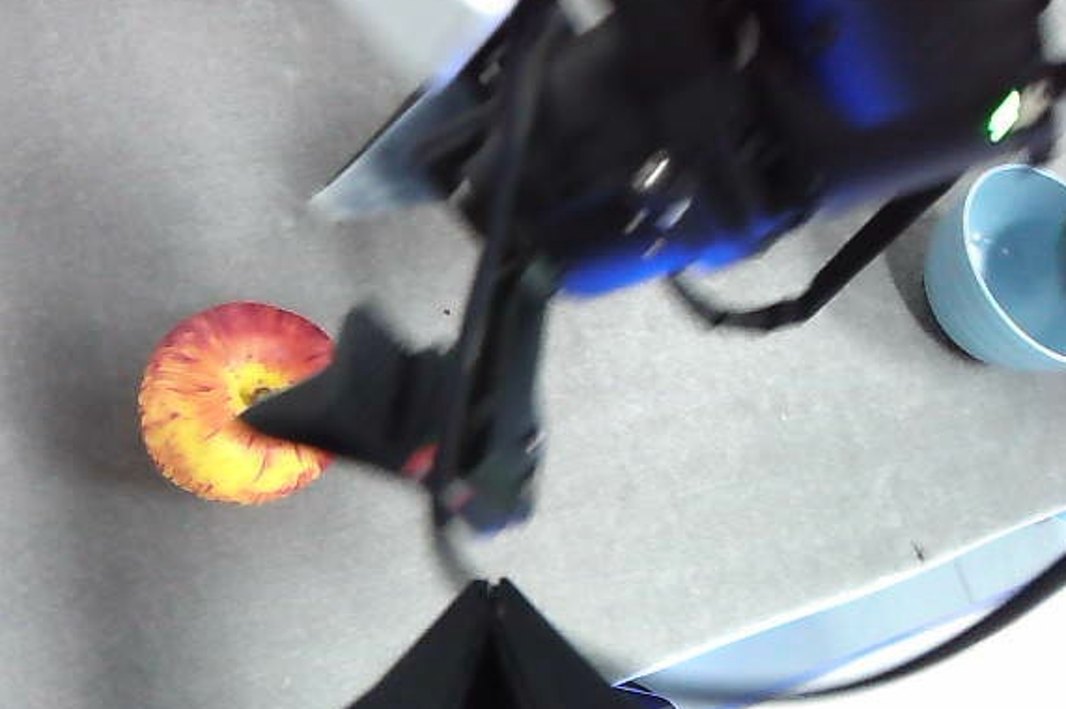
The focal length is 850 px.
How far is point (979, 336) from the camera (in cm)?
46.2
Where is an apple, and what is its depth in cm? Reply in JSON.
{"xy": [238, 351], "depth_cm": 29.3}
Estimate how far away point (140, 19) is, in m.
0.39
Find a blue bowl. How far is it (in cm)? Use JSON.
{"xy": [1001, 252], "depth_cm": 51.6}
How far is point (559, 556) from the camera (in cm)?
38.2
